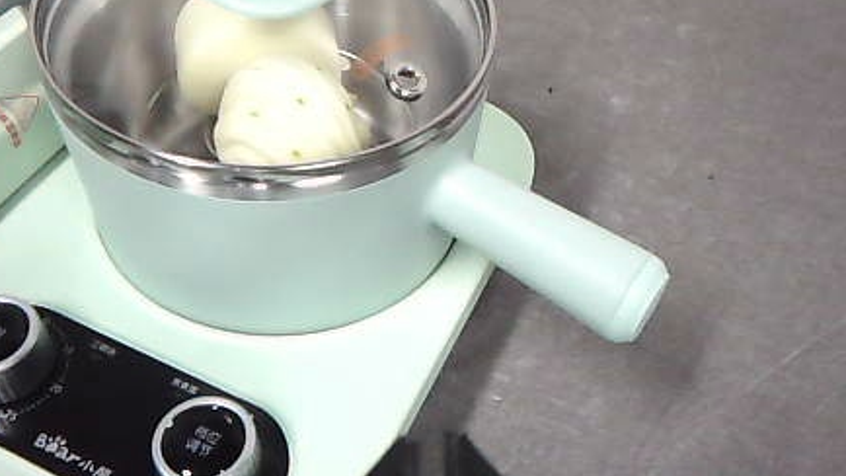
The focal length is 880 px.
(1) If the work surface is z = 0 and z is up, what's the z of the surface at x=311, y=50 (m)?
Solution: 0.127
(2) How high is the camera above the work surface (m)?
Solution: 0.339
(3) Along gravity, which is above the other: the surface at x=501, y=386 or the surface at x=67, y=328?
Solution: surface at x=67, y=328
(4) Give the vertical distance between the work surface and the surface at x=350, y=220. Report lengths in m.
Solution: 0.115
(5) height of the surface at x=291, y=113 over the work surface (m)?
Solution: 0.128
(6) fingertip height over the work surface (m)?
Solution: 0.224
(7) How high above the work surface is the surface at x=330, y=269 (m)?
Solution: 0.092
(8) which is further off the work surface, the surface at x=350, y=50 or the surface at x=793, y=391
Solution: surface at x=350, y=50
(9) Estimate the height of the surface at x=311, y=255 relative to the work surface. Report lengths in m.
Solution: 0.101
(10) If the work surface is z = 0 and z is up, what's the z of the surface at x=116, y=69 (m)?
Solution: 0.114
